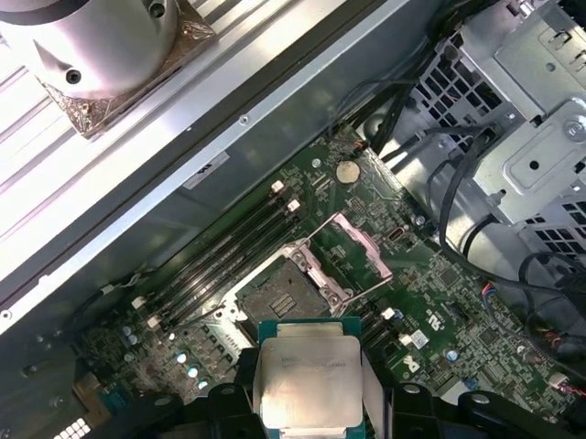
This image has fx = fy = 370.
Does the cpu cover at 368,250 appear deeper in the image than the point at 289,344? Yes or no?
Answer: yes
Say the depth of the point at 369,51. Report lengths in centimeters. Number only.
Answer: 21.4
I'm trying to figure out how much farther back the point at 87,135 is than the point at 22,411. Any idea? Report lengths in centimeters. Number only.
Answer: 12.7
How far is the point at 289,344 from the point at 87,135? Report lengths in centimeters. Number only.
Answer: 29.5
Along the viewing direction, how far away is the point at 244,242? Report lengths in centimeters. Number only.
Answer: 30.9
